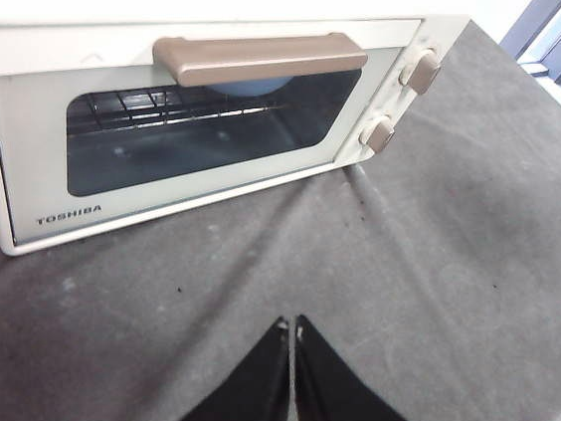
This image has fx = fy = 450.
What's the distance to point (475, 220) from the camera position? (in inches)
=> 21.7 in
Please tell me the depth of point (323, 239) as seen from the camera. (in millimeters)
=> 446 mm
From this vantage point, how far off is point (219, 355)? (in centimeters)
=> 33.9 cm
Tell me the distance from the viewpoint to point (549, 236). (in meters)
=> 0.585 m
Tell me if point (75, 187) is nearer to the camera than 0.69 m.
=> Yes
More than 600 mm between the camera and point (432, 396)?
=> No
